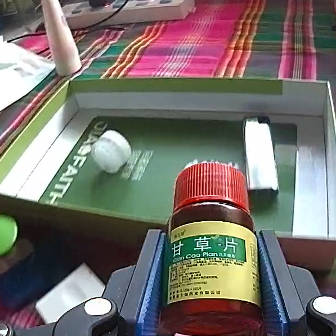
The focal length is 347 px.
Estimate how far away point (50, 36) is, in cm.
36.6
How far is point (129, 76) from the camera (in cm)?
37.6
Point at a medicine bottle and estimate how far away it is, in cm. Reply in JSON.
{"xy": [211, 260], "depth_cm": 9.7}
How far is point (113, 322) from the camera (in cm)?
7.5
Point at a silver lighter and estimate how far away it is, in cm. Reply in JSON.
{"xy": [259, 161], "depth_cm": 23.9}
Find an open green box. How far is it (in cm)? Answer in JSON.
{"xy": [313, 164], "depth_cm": 24.6}
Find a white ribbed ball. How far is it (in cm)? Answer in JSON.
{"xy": [111, 151], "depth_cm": 24.8}
